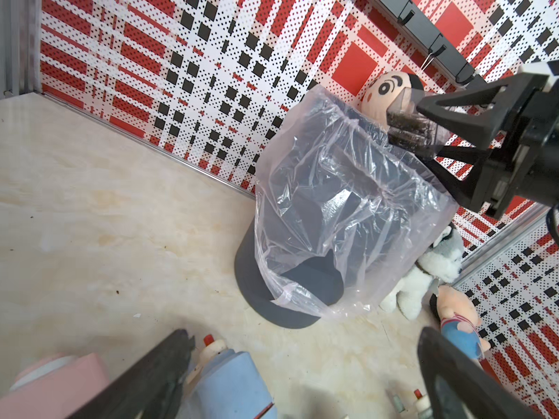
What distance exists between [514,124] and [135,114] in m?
0.629

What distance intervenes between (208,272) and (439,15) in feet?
1.944

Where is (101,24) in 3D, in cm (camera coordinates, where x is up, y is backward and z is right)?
(30.7, -44.8, -31.0)

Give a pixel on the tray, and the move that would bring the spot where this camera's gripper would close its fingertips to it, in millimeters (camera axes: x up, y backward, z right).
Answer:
(408, 119), offset (138, -140, 127)

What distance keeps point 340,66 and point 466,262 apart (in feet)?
2.437

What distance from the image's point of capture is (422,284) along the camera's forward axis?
518 mm

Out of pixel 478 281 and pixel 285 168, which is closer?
pixel 285 168

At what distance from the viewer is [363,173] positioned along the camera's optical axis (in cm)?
21.7

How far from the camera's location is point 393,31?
429mm

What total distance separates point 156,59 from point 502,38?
677 millimetres

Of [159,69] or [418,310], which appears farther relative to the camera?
[418,310]

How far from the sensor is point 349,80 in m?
0.484

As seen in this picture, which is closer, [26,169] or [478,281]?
[26,169]

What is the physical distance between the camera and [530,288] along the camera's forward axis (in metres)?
0.597

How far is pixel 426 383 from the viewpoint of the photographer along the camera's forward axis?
8.5cm

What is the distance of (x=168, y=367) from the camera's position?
8.7 cm

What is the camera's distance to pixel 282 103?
0.520 m

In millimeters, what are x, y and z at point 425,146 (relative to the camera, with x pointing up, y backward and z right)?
(65, -246, 162)
